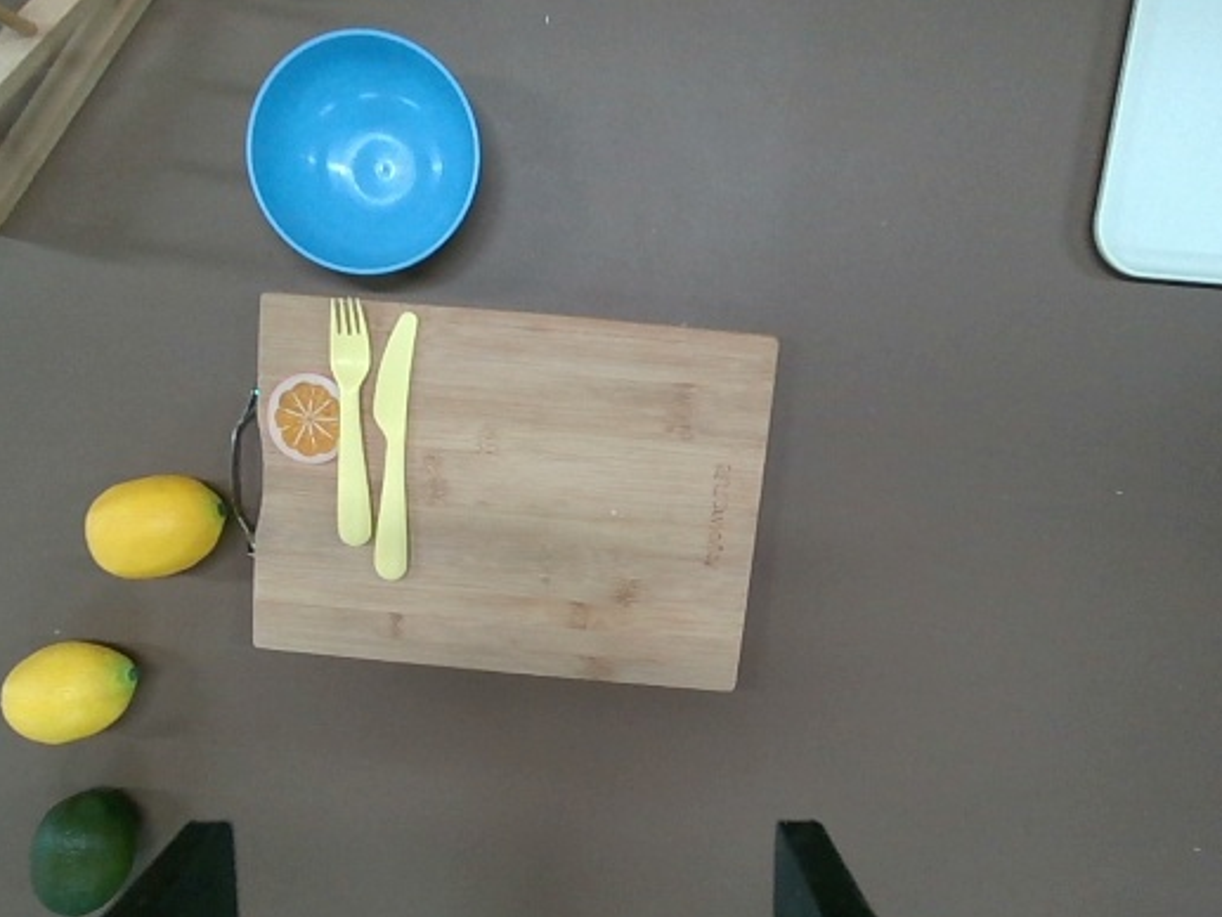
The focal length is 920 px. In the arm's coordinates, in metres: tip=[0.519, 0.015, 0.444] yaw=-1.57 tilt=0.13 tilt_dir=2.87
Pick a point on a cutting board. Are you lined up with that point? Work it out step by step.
Cutting board: pixel (582, 450)
Spot straight below the gripper: (574, 446)
Offset right in the image: about 0.005 m
Offset up in the image: about -0.002 m
Image right, in the arm's axes = (cos(yaw), sin(yaw)) = (cos(-1.57), sin(-1.57)) = (0.001, -1.000)
Image up, in the arm's axes = (-sin(yaw), cos(yaw)) = (1.000, 0.001)
Move = offset right * image right + offset up * image up = 0.005 * (0.001, -1.000) + (-0.002) * (1.000, 0.001) = (-0.002, -0.005) m
New position = tip + move = (0.519, 0.015) + (-0.002, -0.005) = (0.517, 0.010) m
Distance to move = sqrt((-0.002)^2 + (-0.005)^2) = 0.005 m
Lined up (within 0.02 m)? 0.005 < 0.02, so yes
